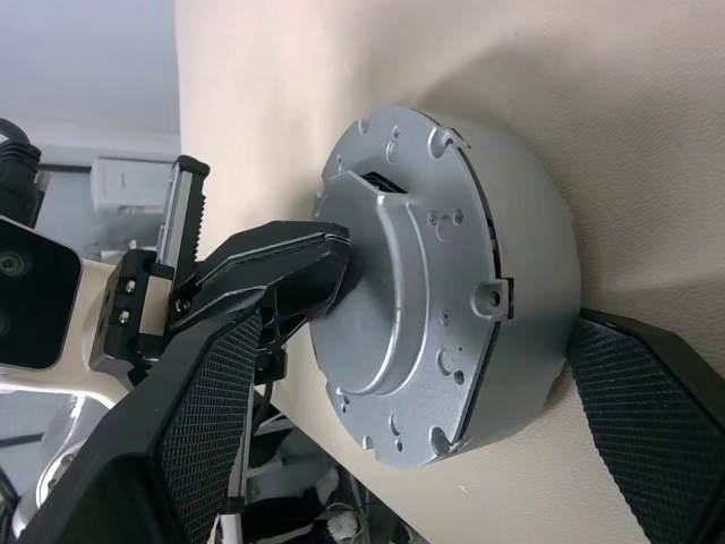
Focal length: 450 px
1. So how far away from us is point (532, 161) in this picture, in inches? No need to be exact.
About 4 in
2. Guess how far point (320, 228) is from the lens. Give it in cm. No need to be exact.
About 12 cm
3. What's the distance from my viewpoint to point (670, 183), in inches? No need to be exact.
About 3 in
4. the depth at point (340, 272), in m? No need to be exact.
About 0.12 m
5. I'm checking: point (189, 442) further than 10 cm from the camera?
No
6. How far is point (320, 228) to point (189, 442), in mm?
About 68 mm
